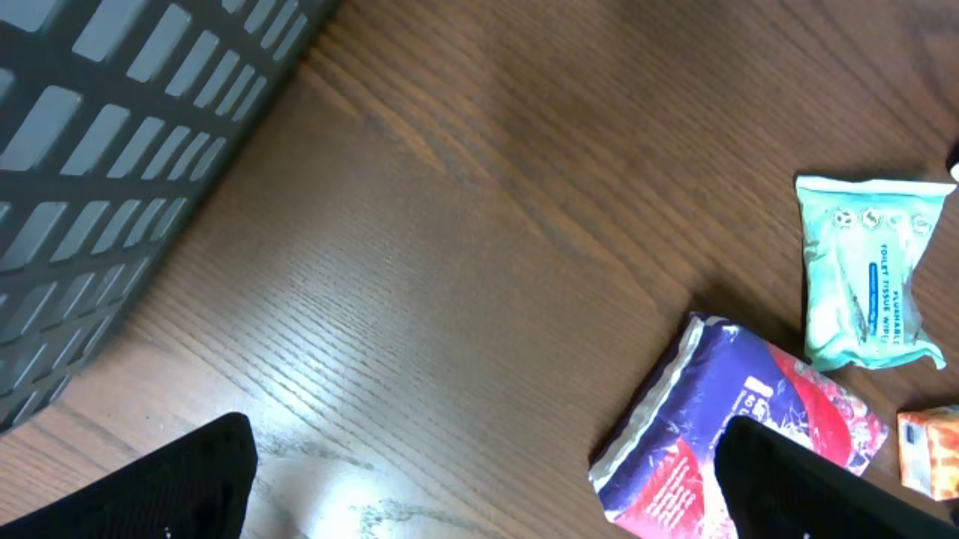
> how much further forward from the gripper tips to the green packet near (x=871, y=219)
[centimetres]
21.5
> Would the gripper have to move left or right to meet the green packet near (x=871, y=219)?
right
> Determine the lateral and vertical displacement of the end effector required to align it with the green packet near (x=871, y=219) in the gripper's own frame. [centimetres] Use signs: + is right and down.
[24.4, 3.2]
